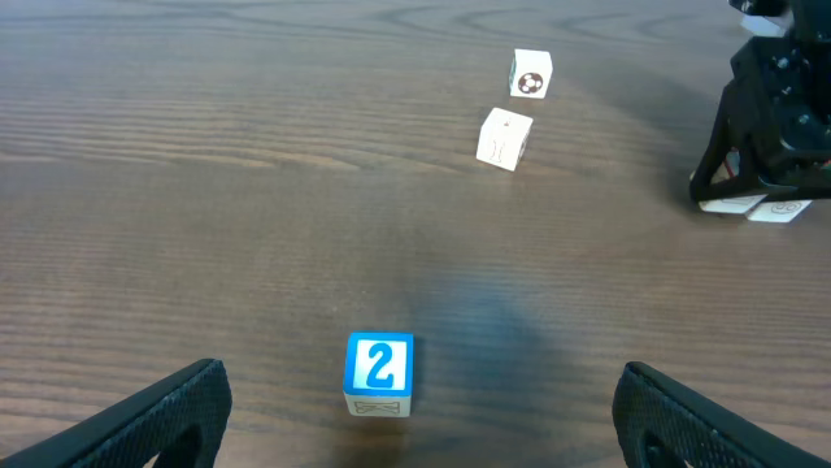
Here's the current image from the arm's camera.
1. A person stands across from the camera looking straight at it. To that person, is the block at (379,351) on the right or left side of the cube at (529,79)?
Right.
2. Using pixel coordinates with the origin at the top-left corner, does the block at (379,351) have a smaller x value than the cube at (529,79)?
Yes.
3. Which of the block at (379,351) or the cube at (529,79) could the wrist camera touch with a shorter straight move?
The block.
